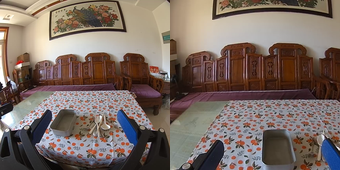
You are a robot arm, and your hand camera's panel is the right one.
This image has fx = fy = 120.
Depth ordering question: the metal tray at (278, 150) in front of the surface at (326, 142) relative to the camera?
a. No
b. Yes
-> a
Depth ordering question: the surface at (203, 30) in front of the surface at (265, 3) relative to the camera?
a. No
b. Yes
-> a
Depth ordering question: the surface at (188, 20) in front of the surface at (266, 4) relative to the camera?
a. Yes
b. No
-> b
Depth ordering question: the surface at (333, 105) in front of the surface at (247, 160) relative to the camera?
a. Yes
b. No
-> b
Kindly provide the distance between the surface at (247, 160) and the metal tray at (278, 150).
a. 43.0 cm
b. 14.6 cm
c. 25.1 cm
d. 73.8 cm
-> b
